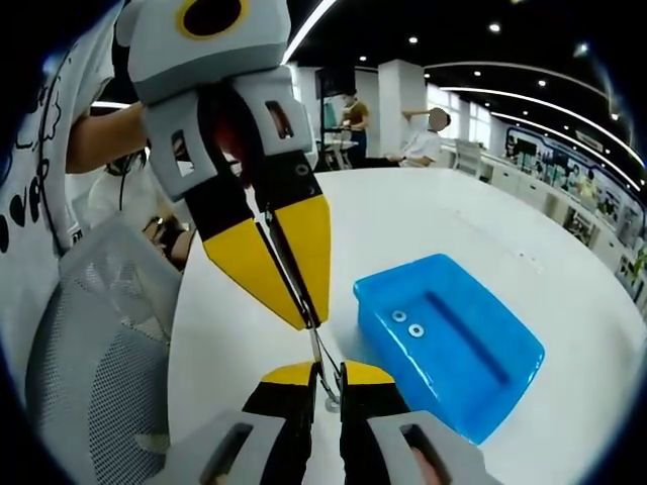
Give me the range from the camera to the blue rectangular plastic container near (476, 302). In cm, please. 18.2cm.
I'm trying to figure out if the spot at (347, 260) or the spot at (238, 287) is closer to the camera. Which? The spot at (238, 287).
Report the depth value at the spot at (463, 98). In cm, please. 311.2cm.
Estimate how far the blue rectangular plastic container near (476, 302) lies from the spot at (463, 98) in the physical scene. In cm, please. 554.6cm.
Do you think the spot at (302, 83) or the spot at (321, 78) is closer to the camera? The spot at (321, 78).
